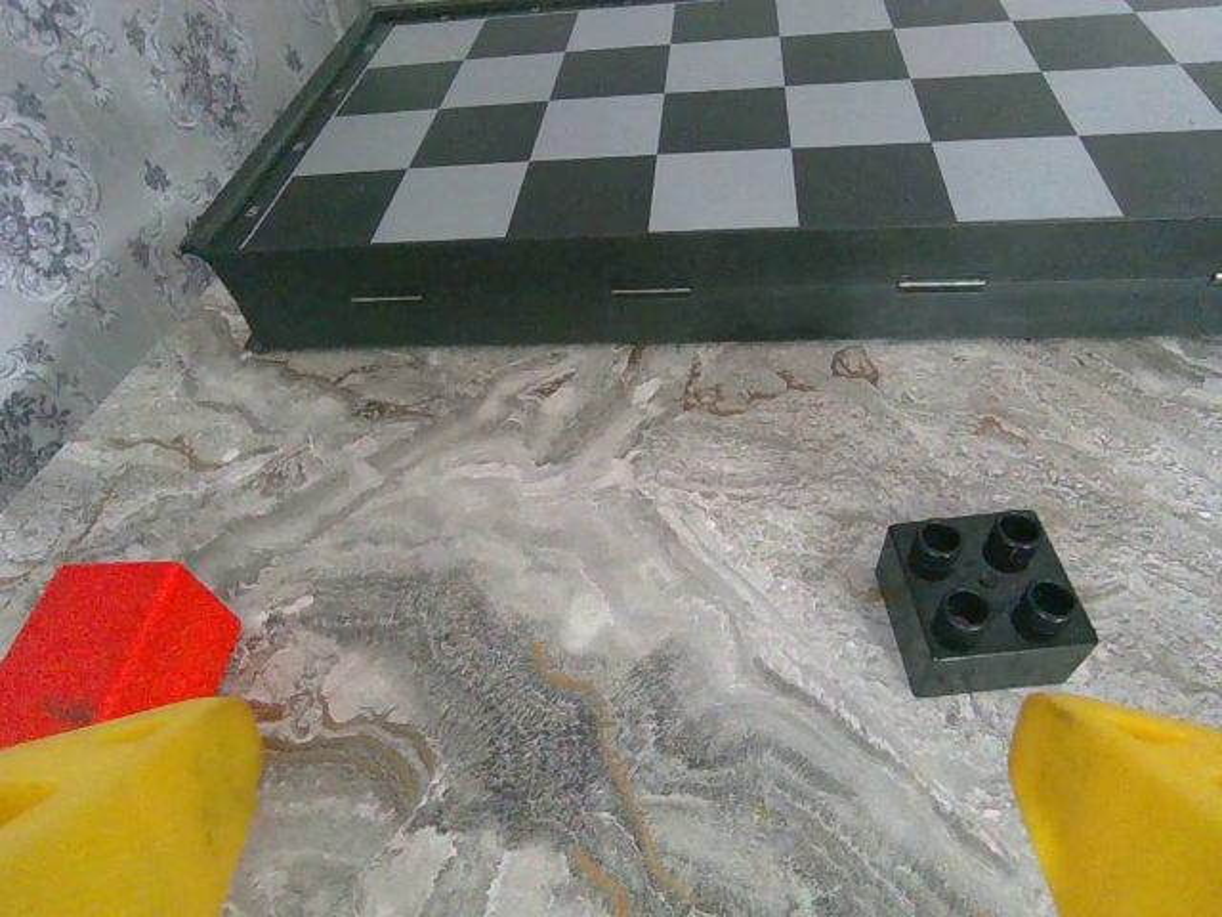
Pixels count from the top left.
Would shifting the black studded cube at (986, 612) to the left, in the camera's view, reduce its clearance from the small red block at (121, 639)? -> yes
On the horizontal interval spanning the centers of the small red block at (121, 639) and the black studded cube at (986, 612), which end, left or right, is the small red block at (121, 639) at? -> left
